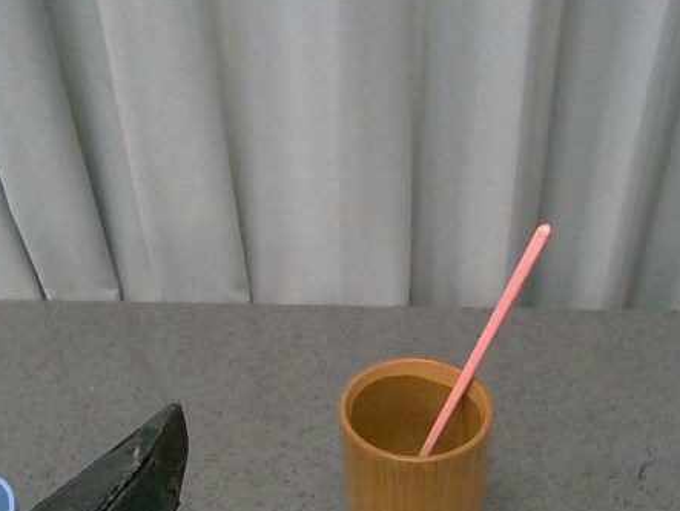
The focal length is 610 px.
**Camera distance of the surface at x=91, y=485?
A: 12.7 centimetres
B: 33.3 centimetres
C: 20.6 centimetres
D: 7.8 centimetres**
D

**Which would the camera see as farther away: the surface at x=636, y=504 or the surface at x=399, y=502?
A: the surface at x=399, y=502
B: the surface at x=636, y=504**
B

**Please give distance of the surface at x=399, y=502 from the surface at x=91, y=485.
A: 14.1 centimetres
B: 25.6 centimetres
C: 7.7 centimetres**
B

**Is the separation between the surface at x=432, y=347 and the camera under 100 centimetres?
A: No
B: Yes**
B

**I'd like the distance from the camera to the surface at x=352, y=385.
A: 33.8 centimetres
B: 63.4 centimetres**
A

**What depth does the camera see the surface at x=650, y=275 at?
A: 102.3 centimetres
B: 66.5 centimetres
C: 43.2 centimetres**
B

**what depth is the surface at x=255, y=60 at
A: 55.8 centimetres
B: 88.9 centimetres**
A

